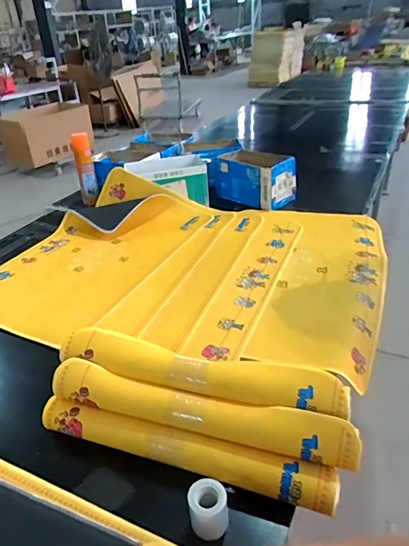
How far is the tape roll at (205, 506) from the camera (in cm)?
59.9
